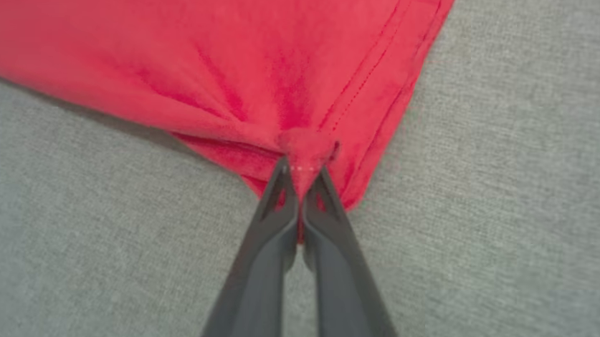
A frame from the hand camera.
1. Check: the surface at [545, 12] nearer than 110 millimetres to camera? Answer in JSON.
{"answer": false}
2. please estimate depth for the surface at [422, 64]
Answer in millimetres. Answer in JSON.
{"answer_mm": 149}
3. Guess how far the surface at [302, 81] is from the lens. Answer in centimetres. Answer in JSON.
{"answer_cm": 15.0}
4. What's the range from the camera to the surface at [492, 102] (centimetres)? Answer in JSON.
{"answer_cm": 14.3}
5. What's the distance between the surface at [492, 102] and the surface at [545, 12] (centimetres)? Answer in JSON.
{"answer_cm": 5.3}
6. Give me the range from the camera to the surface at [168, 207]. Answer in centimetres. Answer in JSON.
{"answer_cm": 15.4}
